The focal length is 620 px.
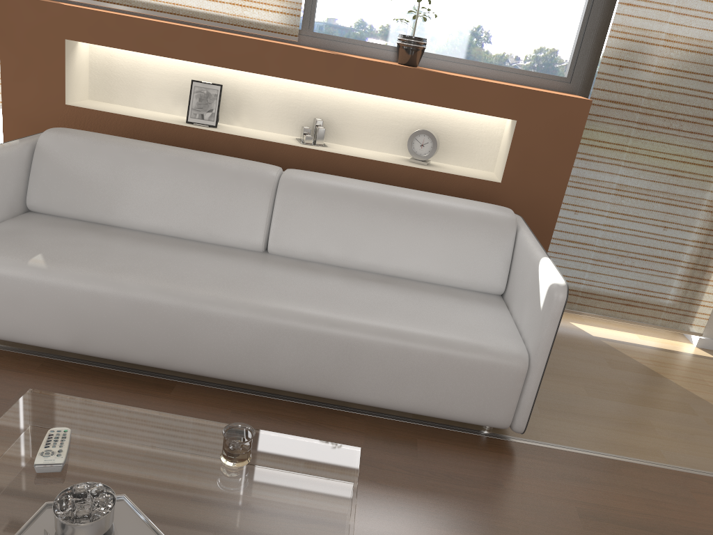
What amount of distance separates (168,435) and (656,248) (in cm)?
274

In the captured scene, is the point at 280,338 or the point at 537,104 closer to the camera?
the point at 280,338

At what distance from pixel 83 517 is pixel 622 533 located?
1.60 meters

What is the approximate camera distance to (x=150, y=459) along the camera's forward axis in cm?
148

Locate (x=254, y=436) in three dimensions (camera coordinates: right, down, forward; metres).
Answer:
(-0.27, 0.44, 1.62)

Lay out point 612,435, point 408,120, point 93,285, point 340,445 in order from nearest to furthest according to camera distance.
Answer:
1. point 340,445
2. point 93,285
3. point 612,435
4. point 408,120

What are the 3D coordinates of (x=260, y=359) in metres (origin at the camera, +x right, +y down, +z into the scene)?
(-0.34, 0.33, 2.20)

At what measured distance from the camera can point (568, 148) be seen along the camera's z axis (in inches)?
120

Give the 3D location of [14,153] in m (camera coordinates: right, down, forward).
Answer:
(-1.40, -0.47, 2.53)

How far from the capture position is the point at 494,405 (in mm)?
2212

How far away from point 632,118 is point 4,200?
289 centimetres

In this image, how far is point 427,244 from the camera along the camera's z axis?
2635mm

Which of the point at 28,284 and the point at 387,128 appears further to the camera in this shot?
the point at 387,128

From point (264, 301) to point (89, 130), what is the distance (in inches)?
64.8

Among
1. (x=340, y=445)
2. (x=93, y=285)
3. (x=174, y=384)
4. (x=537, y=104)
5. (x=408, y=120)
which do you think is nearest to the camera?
(x=340, y=445)

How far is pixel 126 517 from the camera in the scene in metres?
1.30

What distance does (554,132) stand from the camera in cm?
303

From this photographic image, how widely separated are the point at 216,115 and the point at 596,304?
2289 mm

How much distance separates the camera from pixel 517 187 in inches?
123

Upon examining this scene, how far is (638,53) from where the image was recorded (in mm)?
2954

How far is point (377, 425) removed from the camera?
227cm

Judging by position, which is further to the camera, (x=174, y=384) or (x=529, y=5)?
(x=529, y=5)

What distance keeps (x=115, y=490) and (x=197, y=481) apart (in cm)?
18
